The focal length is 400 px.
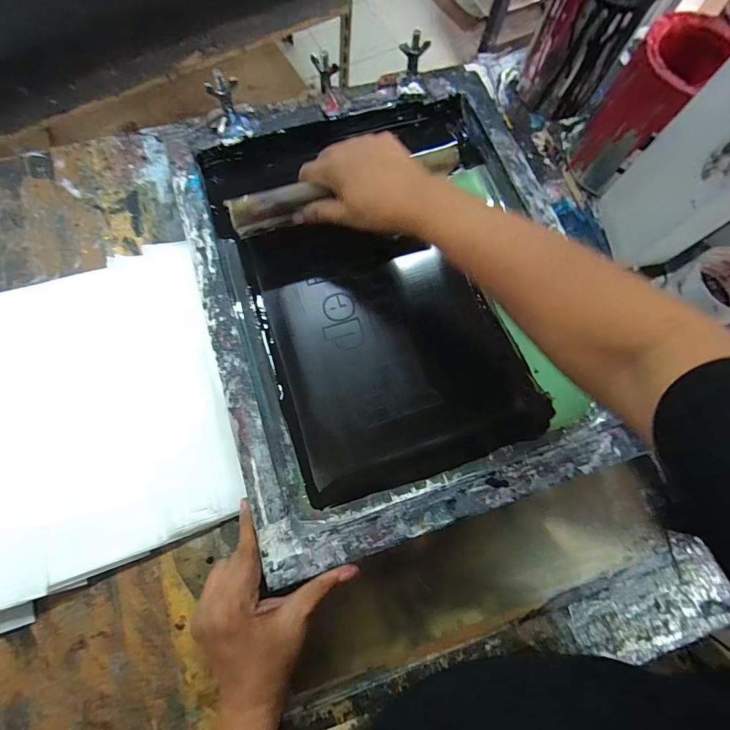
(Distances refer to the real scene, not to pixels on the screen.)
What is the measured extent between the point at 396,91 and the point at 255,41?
2.668 feet

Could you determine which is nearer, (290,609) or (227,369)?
(290,609)

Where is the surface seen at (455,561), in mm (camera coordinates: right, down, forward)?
(147, 317, 641)

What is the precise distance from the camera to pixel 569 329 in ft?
0.946

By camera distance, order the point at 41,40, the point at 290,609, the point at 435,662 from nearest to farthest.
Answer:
1. the point at 290,609
2. the point at 435,662
3. the point at 41,40

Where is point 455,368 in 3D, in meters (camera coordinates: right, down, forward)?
(0.098, 0.003, 0.430)

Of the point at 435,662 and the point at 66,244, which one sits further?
the point at 66,244

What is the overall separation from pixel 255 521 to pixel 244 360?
0.499 ft

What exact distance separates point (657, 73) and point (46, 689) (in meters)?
0.792

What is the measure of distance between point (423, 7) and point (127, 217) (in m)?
2.012

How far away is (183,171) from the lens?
46.2 centimetres

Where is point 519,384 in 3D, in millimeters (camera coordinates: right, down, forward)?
(168, 21, 430)

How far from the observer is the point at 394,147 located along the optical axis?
0.372 meters

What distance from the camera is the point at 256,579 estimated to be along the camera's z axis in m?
0.331

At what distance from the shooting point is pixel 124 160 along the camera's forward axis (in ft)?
1.660

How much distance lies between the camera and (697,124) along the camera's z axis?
0.355 meters

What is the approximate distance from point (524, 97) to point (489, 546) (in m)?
0.663

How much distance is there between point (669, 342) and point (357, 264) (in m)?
0.310

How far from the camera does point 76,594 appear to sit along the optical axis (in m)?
0.378

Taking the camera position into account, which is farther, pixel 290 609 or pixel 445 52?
pixel 445 52

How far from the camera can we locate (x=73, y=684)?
0.352 meters

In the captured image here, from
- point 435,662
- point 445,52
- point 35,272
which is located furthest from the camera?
point 445,52

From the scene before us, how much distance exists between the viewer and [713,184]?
34.4 cm
